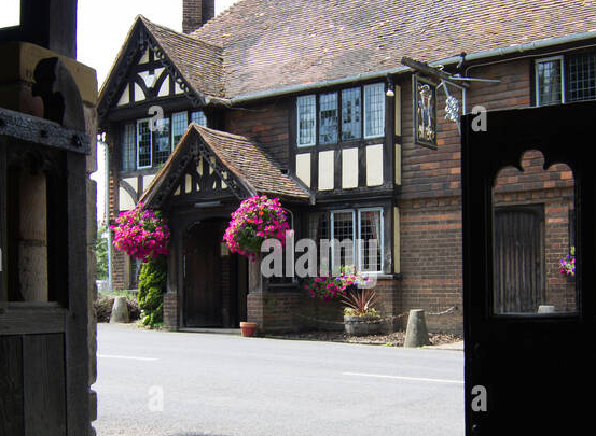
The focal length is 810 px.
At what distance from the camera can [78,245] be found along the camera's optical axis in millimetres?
3107

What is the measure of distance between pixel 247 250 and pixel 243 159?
8.60 ft

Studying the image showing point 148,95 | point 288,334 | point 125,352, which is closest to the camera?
point 125,352

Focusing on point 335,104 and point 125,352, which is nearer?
point 125,352

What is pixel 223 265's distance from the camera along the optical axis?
21.6m

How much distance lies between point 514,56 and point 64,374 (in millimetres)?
15509

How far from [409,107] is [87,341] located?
16285 mm

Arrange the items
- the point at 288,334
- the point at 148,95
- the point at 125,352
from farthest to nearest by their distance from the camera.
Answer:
the point at 148,95
the point at 288,334
the point at 125,352

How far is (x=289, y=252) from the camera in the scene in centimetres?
1914

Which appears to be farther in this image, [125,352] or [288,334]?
[288,334]

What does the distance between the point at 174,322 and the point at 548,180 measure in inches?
381

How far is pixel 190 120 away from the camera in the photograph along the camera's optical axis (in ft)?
74.1

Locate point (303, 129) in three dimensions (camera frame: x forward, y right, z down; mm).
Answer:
(20548, 140, -2158)

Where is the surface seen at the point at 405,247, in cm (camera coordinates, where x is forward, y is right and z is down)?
(1847, 247, 69)

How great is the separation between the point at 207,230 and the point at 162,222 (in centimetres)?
156

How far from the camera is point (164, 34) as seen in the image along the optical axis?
23378 millimetres

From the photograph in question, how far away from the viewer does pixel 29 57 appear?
11.0 feet

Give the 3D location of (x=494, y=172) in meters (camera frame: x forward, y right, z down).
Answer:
(2.49, 0.60, -0.13)

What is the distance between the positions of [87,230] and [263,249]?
1507 centimetres

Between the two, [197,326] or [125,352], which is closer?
[125,352]

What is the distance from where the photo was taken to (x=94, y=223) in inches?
141

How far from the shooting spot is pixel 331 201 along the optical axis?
19722 mm

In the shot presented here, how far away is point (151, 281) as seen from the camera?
21.5 metres
